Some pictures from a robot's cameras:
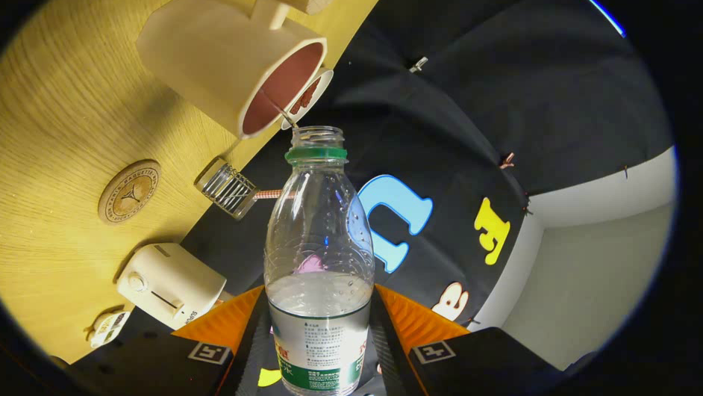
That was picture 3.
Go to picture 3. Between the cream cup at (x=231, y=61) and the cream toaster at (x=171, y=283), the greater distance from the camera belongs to the cream toaster.
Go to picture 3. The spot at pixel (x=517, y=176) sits 1273 millimeters from the camera.
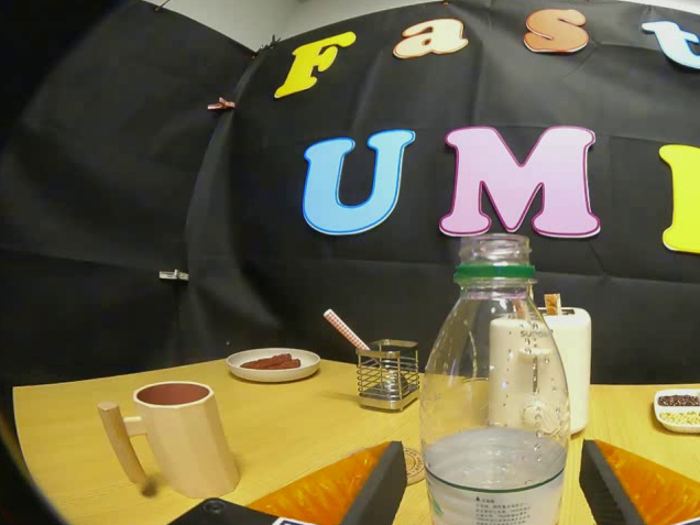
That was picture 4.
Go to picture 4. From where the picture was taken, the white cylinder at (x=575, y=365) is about 316 millimeters away.
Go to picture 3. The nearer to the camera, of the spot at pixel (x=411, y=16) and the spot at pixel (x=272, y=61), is the spot at pixel (x=272, y=61).
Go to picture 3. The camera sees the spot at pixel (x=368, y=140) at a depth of 866 millimeters.
